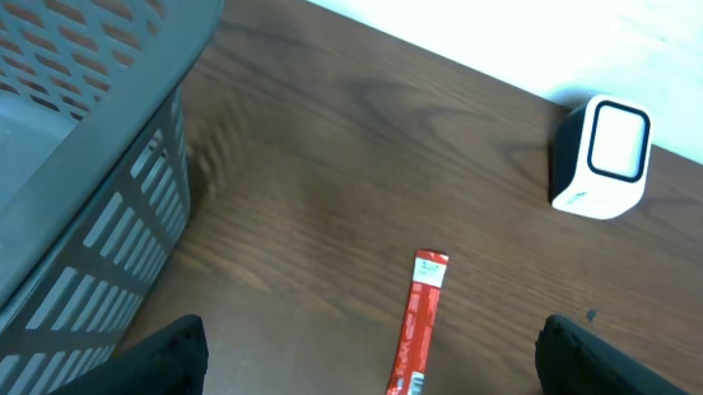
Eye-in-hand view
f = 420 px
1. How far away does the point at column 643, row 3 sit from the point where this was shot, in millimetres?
395 millimetres
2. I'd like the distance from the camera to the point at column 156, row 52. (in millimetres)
146 millimetres
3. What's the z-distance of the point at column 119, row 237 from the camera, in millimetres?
243 millimetres
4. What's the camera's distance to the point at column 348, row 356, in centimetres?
38.8 centimetres
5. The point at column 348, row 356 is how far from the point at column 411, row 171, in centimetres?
20.7 centimetres
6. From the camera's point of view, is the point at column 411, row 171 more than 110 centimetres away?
no
